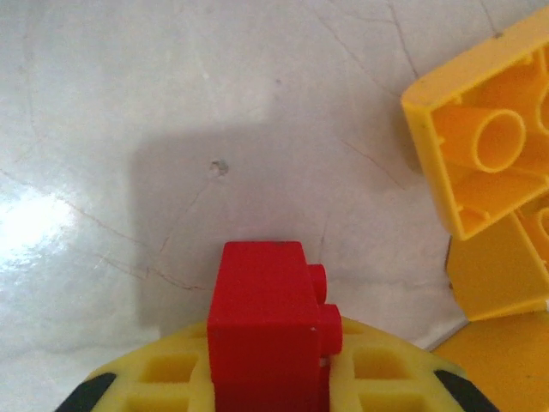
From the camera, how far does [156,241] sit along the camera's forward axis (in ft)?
0.261

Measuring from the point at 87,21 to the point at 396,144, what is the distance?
0.073m

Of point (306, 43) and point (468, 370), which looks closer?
point (306, 43)

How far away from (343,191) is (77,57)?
0.065m

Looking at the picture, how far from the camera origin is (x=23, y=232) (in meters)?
0.072

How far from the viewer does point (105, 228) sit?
2.97 inches

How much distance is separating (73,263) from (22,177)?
2.1 cm

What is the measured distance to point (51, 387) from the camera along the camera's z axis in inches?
3.34

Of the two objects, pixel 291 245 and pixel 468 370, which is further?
pixel 468 370

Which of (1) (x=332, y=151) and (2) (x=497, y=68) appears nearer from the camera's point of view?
(2) (x=497, y=68)

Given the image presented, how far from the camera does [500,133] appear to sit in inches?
2.77

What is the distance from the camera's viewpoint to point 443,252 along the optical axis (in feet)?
0.333

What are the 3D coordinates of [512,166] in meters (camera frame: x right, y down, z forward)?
(0.056, -0.009, 0.076)

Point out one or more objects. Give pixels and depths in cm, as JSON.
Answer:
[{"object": "upturned yellow brick", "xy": [480, 147], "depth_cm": 7.2}, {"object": "small red brick", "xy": [264, 313], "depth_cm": 5.7}, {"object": "pale bench", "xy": [129, 103], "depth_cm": 6.9}]

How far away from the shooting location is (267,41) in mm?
71

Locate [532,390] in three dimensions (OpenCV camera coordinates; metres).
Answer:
(0.071, 0.050, 0.091)

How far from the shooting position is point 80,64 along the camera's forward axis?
6.5 cm

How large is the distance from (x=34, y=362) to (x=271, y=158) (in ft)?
0.250
